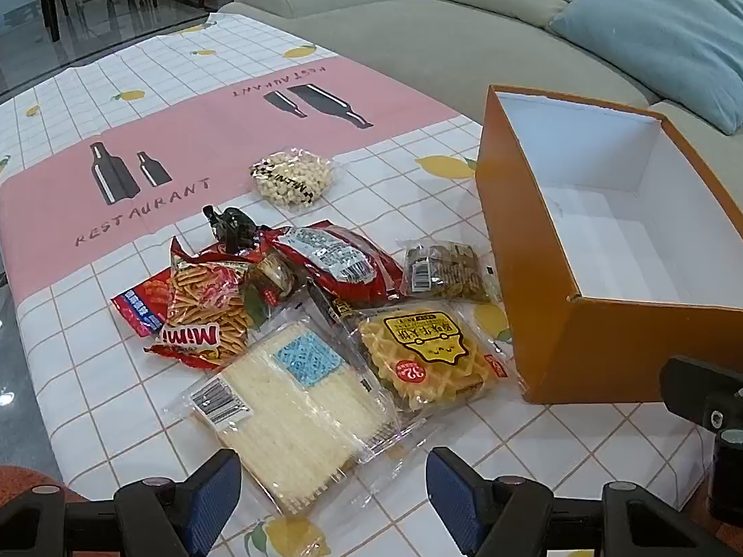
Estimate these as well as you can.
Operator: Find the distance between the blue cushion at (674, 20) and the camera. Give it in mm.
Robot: 614 mm
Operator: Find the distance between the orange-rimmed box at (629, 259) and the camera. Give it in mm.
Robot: 436 mm
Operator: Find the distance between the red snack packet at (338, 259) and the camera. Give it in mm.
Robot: 380 mm
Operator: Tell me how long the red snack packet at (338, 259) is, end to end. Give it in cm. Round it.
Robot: 11 cm
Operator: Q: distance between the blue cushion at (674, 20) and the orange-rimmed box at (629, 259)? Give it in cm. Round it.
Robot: 62 cm
